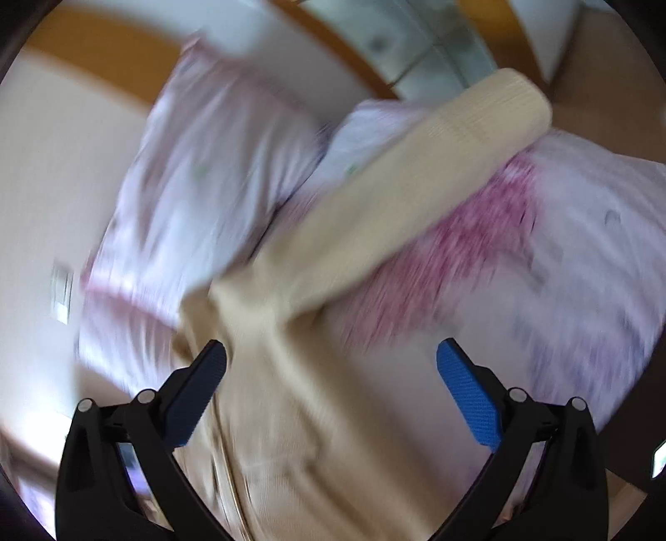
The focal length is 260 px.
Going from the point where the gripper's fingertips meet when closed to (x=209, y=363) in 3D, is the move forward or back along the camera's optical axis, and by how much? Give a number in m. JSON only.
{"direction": "back", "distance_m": 0.037}

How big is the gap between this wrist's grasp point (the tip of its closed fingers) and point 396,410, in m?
0.101

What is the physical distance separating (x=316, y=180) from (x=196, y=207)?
220 millimetres

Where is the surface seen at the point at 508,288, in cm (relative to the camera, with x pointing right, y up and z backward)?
(12.9, -1.2, -15.5)

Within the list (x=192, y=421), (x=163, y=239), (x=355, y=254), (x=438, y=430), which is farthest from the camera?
(x=163, y=239)

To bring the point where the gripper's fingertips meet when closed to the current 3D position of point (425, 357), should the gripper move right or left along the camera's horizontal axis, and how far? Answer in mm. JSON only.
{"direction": "right", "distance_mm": 72}

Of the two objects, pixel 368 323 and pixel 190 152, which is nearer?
pixel 368 323

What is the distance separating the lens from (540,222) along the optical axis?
0.148 m

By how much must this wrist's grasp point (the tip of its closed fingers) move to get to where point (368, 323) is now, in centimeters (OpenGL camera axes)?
(3.3, -1.3, -11.0)

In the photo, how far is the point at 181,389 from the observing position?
0.229 ft

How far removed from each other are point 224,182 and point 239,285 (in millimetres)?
170

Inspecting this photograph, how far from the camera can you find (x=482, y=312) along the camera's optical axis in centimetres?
16.4

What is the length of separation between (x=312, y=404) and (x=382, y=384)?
0.221ft

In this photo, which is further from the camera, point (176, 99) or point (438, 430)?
point (176, 99)

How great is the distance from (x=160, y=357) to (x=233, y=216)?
445mm

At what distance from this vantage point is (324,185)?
1.384 feet

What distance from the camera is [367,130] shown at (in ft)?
1.305

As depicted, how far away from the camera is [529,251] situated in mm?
150

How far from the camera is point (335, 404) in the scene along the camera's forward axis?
0.190 metres

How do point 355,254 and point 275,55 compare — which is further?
point 275,55

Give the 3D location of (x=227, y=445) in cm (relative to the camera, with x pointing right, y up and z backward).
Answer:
(-15.5, -25.4, -28.9)

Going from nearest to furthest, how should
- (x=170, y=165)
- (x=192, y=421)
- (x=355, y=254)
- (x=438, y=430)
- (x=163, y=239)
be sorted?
(x=192, y=421)
(x=438, y=430)
(x=355, y=254)
(x=170, y=165)
(x=163, y=239)

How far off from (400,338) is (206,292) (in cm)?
40.8

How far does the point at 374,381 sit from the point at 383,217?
142 millimetres

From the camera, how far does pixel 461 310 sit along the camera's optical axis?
0.582ft

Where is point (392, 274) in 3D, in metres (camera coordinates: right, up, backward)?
(0.058, -0.002, -0.243)

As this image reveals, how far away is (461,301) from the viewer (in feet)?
0.592
